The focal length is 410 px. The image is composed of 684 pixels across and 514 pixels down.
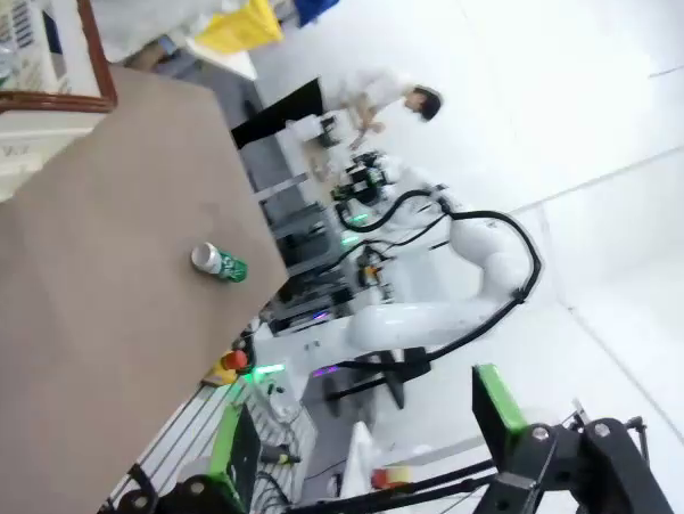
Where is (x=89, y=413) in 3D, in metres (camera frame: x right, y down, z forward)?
(-0.290, 0.178, 0.388)

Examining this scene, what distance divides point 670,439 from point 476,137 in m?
3.268

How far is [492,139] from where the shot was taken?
3.895 m

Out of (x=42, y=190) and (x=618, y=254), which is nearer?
(x=42, y=190)

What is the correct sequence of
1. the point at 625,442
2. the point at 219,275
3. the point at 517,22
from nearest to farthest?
the point at 625,442
the point at 219,275
the point at 517,22

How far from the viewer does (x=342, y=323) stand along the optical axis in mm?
1005

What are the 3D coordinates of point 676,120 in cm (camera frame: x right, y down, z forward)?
(360.6, -148.6, 320.9)

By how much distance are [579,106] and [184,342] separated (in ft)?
14.062

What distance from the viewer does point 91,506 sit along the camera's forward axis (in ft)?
1.076

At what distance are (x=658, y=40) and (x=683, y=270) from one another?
2.473 meters

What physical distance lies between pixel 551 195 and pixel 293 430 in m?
3.855

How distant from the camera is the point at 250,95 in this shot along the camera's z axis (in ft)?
13.708

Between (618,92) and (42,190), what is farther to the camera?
(618,92)

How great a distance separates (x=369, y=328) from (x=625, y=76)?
419.5cm

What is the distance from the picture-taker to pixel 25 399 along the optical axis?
0.311 m

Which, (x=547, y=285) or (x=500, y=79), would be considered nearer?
(x=500, y=79)

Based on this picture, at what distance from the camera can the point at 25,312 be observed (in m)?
0.349

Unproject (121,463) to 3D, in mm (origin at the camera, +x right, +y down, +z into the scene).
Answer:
(-264, 245, 400)

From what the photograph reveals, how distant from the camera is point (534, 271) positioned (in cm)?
85.4

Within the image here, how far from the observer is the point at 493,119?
381.2cm

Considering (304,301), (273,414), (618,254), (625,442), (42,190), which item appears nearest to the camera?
(625,442)

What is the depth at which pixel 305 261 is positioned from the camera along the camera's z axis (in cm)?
286.5

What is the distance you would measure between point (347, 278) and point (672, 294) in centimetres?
330.3
